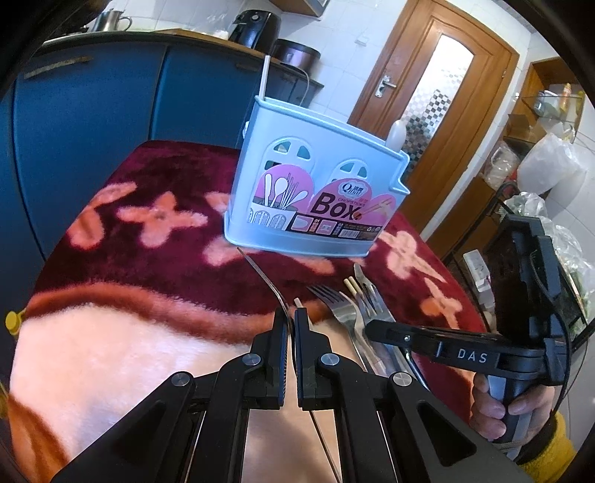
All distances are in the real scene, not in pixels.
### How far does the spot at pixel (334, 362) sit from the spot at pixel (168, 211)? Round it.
My estimate is 9 inches.

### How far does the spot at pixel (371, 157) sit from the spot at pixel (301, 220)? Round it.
My estimate is 4 inches.

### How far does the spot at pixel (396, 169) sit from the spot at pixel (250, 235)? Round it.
My estimate is 6 inches.

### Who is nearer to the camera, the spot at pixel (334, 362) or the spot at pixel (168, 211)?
It looks like the spot at pixel (334, 362) is nearer.

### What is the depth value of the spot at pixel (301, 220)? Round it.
It's about 9 inches away.

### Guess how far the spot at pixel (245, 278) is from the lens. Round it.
The camera is 8 inches from the spot at pixel (245, 278).

